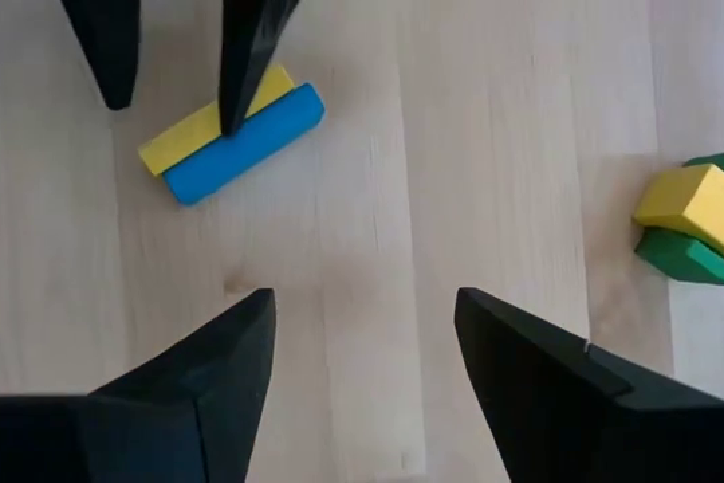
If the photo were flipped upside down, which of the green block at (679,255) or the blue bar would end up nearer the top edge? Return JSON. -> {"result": "the green block"}
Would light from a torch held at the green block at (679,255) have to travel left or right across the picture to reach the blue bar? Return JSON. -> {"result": "left"}
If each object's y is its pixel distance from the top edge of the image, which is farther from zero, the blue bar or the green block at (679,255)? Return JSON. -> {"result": "the green block"}
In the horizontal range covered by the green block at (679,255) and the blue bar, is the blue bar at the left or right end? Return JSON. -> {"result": "left"}
